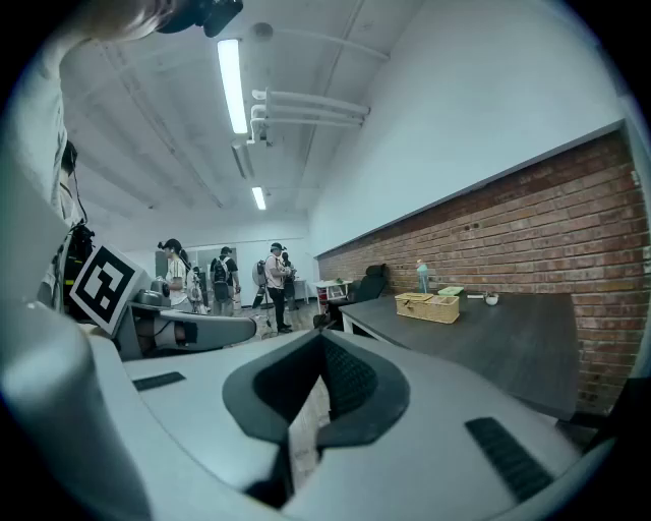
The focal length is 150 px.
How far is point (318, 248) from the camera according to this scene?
14.482ft

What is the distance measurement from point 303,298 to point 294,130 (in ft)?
14.31

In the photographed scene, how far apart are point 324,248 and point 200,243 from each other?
4.28m

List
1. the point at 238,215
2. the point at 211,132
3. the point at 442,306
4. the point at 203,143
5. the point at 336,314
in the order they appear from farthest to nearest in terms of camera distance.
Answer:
1. the point at 238,215
2. the point at 203,143
3. the point at 211,132
4. the point at 336,314
5. the point at 442,306

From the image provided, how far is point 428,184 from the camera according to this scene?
96.4 cm

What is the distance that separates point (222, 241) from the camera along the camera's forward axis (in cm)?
463.7

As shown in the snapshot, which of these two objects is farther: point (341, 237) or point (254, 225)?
point (254, 225)

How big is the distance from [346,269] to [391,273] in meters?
1.34

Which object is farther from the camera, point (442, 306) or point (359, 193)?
point (359, 193)

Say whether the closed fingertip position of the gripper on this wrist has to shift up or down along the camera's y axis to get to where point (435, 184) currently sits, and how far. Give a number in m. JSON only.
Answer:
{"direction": "up", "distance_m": 0.567}

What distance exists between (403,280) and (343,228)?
140.4 cm

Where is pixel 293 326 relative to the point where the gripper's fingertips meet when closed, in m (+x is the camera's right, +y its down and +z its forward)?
(-0.607, 1.340, 2.750)

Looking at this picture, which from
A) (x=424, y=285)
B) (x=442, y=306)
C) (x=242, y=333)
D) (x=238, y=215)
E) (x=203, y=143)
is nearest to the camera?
(x=242, y=333)

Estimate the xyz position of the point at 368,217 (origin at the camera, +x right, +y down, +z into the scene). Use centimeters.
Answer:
(54.8, -48.0, 182.7)

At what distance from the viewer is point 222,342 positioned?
0.11 meters

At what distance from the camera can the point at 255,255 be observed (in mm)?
4878

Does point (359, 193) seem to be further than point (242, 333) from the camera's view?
Yes

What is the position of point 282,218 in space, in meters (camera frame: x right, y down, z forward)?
(-1.465, -1.313, 5.150)

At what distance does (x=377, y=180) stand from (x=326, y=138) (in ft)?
4.73

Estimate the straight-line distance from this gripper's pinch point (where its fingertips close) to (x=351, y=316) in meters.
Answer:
0.89

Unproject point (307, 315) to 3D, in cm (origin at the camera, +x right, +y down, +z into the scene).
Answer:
(-38.6, 138.5, 339.2)

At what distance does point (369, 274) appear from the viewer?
74.75 inches

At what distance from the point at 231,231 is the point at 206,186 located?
1.77 meters

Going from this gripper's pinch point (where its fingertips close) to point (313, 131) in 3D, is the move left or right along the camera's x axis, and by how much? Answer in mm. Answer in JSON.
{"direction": "left", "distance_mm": 160}

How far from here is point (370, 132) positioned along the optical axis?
58.14 inches

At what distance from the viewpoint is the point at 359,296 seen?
1.87m

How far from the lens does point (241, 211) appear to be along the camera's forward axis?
4832 millimetres
